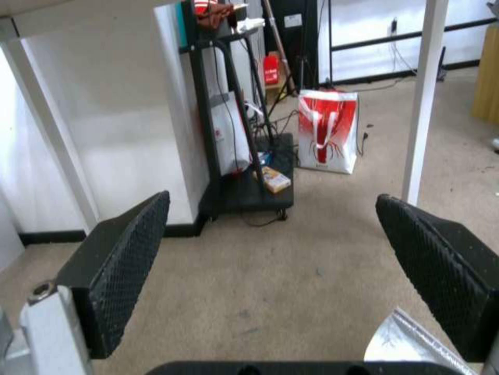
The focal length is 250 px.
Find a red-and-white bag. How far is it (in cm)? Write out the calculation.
Location: (328, 112)
Endpoints: (299, 131), (356, 132)
Size in pixels = √((356 − 299)² + (132 − 131)²) = 57 px
True size ≈ 28.2 cm
Depth = focal length × true size / size in pixels = 250 × 28.2 / 57 = 123.7 cm
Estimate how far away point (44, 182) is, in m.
1.086
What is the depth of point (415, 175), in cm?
71.6
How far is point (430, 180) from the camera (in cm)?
112.0
